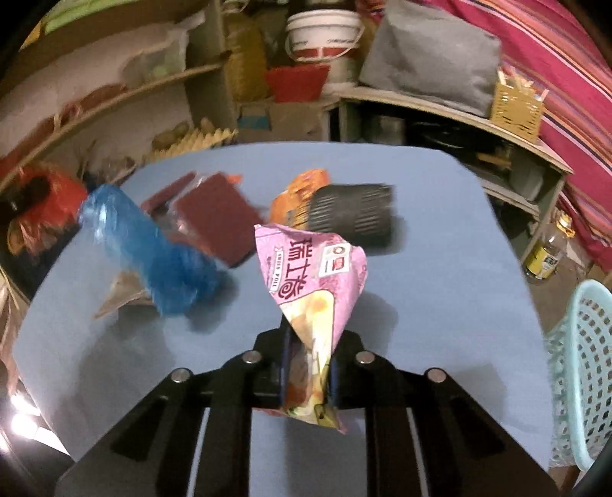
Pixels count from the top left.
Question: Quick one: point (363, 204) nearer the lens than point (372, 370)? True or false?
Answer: false

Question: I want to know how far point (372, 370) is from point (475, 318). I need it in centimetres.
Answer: approximately 14.7 centimeters

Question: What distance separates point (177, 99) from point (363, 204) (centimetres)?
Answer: approximately 96.0 centimeters

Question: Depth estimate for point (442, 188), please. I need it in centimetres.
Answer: approximately 28.9 centimeters

